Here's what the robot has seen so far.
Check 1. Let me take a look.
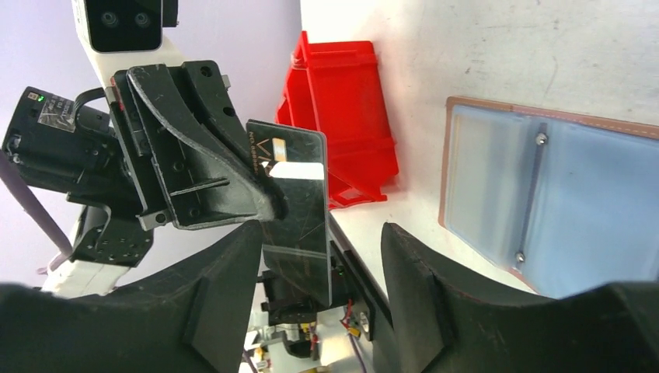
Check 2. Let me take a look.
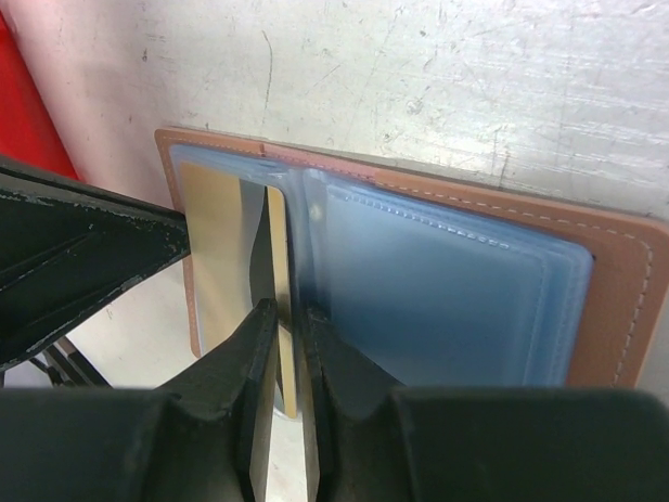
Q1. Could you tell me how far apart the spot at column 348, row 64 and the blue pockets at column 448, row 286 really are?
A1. About 56 millimeters.

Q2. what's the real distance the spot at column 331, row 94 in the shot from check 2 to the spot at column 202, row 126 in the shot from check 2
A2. About 60 millimeters.

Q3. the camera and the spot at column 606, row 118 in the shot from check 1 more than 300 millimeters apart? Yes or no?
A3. No.

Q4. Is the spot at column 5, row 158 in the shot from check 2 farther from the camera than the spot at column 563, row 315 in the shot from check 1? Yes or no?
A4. Yes.

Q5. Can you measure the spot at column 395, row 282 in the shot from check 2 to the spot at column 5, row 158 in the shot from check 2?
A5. About 135 millimeters.

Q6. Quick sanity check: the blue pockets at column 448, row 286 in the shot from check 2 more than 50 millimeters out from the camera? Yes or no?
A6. Yes.

